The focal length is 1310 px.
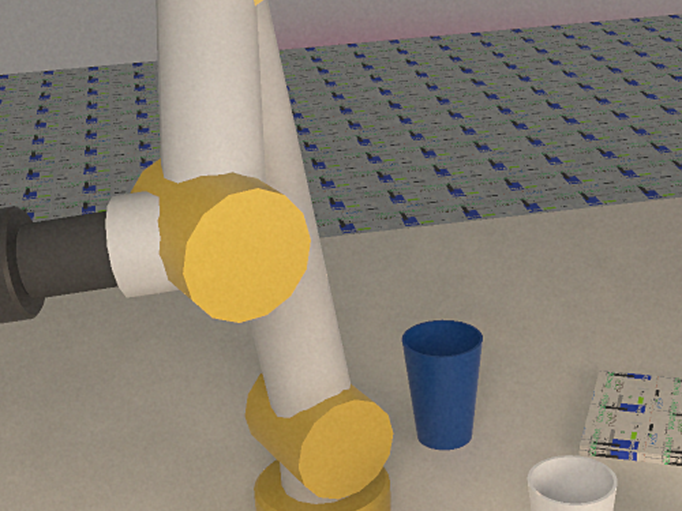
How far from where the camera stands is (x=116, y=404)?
1.47 metres

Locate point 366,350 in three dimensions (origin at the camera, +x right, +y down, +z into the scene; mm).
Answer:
(30, 113, 1556)

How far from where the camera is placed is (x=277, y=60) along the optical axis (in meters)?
1.04

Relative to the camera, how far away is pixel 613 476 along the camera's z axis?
3.609ft

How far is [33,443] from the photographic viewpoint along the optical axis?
1.41 meters

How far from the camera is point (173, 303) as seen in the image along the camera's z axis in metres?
1.71

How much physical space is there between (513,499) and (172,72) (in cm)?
56.2

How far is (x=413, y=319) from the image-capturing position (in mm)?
1625

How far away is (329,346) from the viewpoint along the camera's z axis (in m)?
1.15

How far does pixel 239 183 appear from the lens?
0.91 m

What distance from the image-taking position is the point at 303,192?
1094mm

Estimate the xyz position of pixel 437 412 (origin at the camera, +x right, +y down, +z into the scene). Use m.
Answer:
(0.097, 0.159, 1.325)

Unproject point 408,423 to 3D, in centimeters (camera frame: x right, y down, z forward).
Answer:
(7.2, 18.0, 140.1)
